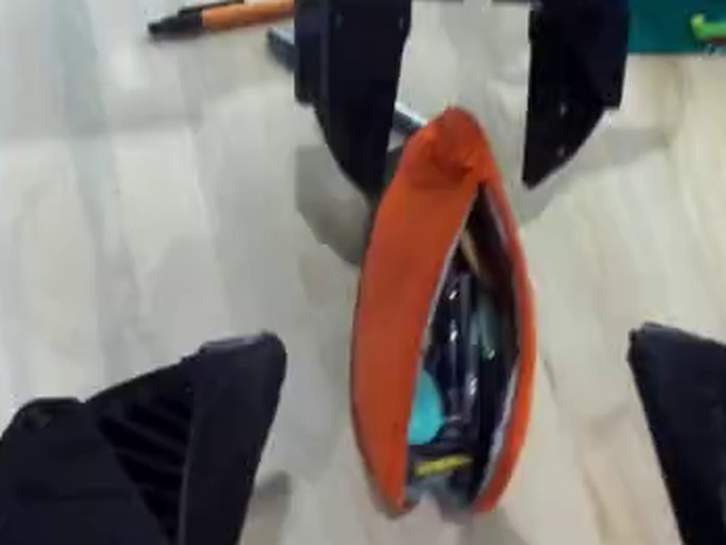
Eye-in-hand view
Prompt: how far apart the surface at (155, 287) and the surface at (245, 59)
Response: About 161 millimeters.

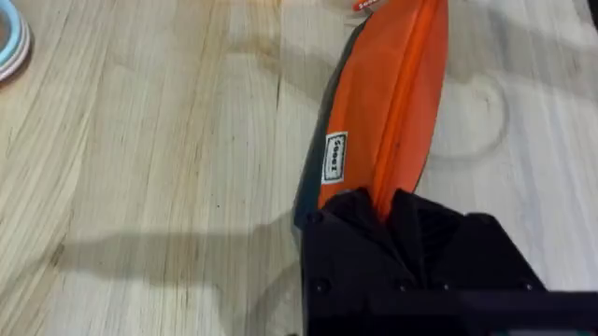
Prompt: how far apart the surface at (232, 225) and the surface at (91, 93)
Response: About 145 millimeters.

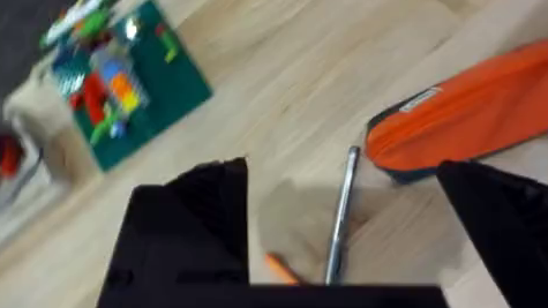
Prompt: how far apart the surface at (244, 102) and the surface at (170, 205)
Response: About 357 millimeters.

